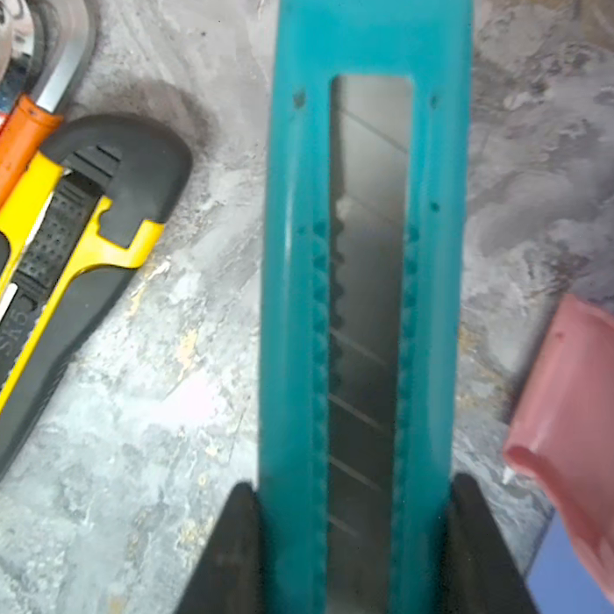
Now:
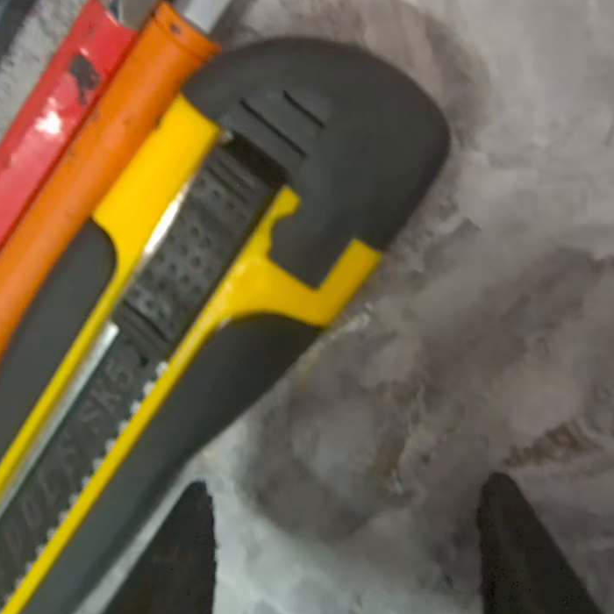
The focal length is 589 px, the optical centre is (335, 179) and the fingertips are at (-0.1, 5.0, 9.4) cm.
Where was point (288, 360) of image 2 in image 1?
[119, 291]
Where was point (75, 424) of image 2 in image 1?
out of view
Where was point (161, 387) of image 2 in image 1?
[45, 318]
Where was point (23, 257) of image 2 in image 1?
out of view
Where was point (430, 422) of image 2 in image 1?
[210, 318]
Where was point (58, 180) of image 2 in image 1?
out of view
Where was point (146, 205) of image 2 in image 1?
[25, 215]
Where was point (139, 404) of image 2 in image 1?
[33, 331]
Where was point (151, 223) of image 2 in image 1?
[29, 225]
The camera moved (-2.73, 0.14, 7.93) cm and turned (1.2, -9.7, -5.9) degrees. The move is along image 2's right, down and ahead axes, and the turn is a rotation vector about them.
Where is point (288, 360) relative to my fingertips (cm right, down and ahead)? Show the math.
Match in image 1: (119, 291)
Lens distortion: small
With the camera's turn undone = (119, 291) rotated by (-1.2, 9.7, 5.9) degrees = (215, 281)
Parallax in y = 281 - 360 = -79 px
Pixels from centre = 281 - 179 = 102 px
Depth = (focal length * move down - pixels from centre * move ahead) / parallax = (589 * 0.14 - 102 * 7.93) / (-79) = (82.46 - 808.86) / (-79) = -726.4 / (-79) = 9.2 cm
Right of the camera: about -0.7 cm
Down from the camera: about 2.6 cm
Offset = (right, down, depth) - fingertips = (-0.7, 2.6, 9.2) - (-0.1, 5.0, 9.4) = (-0.6, -2.4, -0.2) cm
If I closed now, would that point be between the fingertips? no
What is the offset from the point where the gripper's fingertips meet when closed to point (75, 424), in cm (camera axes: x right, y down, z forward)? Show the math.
Match in image 1: out of view, so can't triangulate
Depth: about 9.3 cm
Right of the camera: about -4.1 cm
Down from the camera: about 3.6 cm
Offset = (right, down, depth) - fingertips = (-4.1, 3.6, 9.3) - (-0.1, 5.0, 9.4) = (-4.0, -1.4, -0.1) cm
If I closed now, would that point be between the fingertips? maybe
